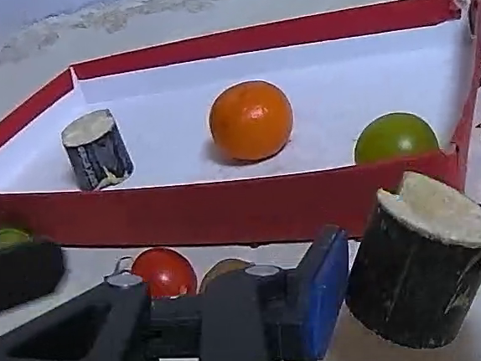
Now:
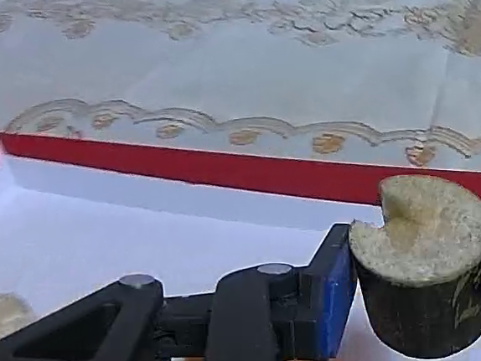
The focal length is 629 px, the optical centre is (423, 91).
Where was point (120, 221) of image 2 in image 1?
[167, 96]
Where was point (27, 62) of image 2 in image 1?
[80, 52]
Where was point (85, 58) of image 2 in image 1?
[126, 39]
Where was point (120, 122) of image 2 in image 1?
hidden
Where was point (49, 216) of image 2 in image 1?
[116, 108]
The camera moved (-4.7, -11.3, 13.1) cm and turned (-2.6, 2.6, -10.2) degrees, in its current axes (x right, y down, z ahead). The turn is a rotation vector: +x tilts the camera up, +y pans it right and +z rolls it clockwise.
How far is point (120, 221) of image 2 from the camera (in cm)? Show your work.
Match in image 1: (167, 96)
Lens distortion: too large to triangulate
Depth by eye ≈ 27.9 cm
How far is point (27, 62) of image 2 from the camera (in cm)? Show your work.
Match in image 1: (80, 52)
Lens distortion: too large to triangulate
Depth by eye ≈ 46.1 cm
